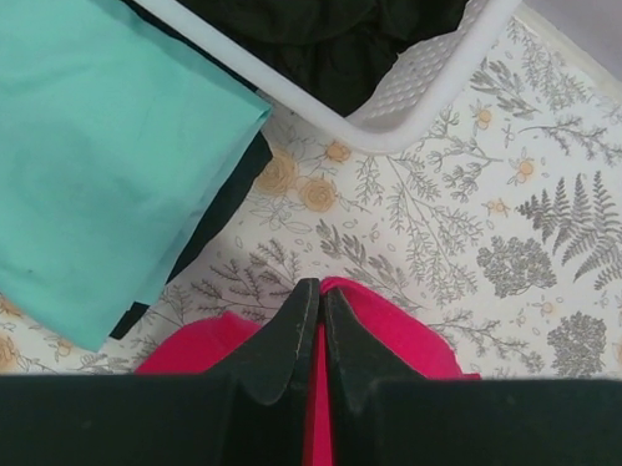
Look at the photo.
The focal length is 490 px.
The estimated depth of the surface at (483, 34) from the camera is 305mm.
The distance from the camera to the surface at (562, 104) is 427mm.
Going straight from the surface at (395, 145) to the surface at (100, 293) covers 213mm.
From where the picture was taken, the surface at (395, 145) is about 292mm away.
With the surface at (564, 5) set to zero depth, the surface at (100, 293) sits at -92mm.
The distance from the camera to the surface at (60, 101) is 321mm.
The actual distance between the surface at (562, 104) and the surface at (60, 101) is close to 403mm.
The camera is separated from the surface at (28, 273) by 316mm.
